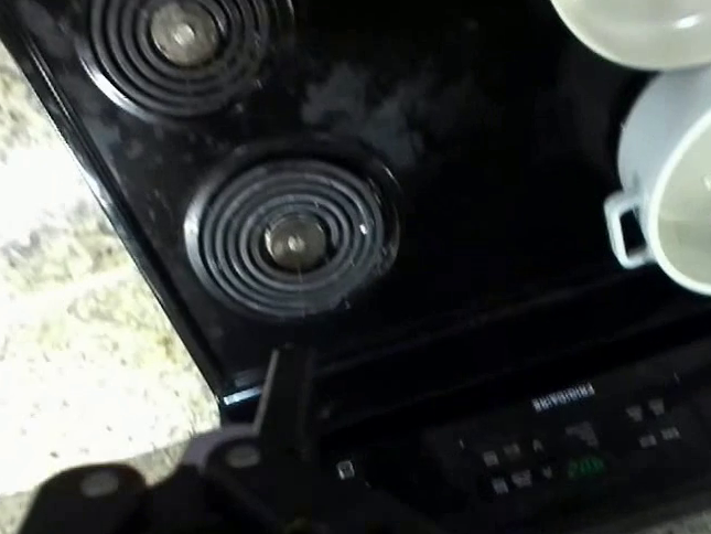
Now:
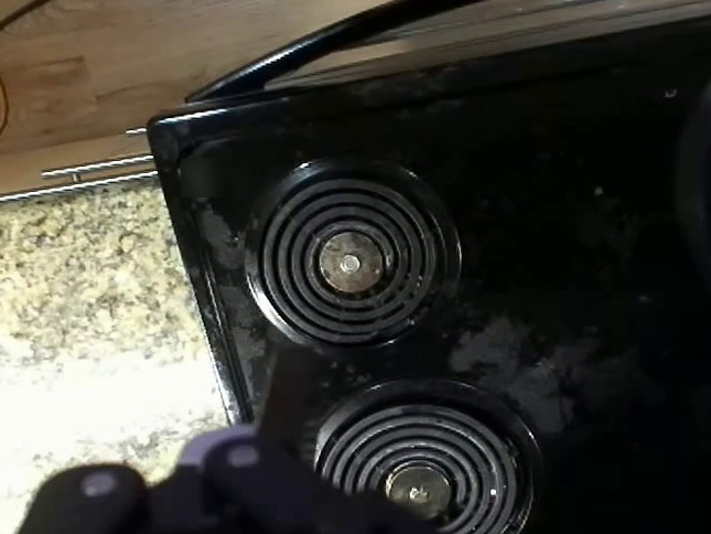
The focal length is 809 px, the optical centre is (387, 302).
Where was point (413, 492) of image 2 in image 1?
[292, 242]
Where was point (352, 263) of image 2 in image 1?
[185, 32]
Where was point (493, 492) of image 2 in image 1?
[363, 228]
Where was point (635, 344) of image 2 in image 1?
[470, 70]
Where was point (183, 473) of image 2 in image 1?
on the gripper
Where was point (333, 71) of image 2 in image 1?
out of view
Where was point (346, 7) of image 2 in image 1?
out of view
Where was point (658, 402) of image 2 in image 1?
[498, 120]
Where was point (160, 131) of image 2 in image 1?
out of view
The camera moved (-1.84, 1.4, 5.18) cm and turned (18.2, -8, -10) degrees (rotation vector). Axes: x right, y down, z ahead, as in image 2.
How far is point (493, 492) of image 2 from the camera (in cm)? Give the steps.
In image 1: (363, 228)
Lens distortion: small
With the camera's turn undone = (363, 228) rotated by (-18.2, 8, 10) degrees = (468, 495)
Disparity in x = 468 - 493 = -25 px
Pixels from centre = 468 - 387 = 81 px
Depth = (focal length * move right - pixels from centre * move ahead) / disparity = (809 * (-1.84) - 81 * 5.18) / (-25) = (-1488.56 - 419.58) / (-25) = -1908.14 / (-25) = 76.3 cm
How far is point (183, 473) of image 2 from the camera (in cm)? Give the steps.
In image 1: it moves with the camera, so can't triangulate
Depth by eye ~ 11.9 cm
